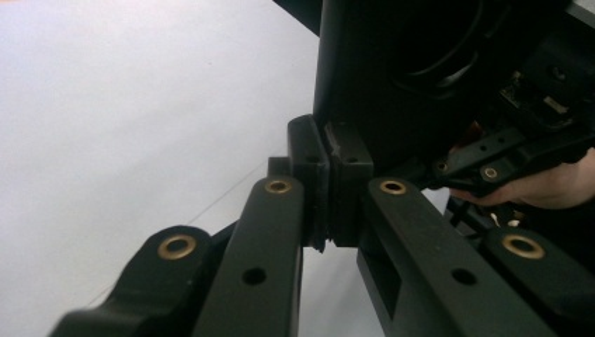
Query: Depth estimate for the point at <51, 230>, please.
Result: 20.6 centimeters.
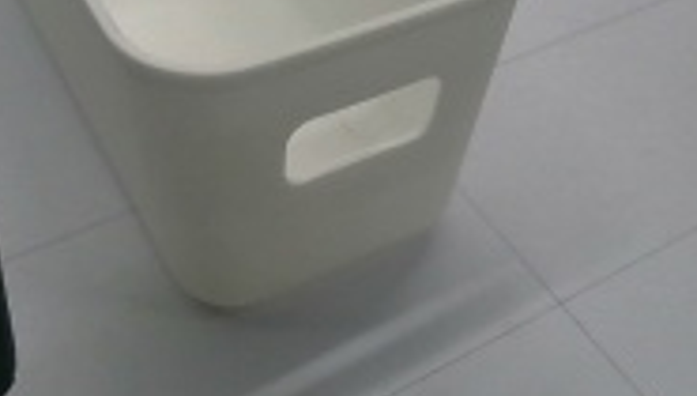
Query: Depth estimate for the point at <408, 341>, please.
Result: 22.7 centimeters.
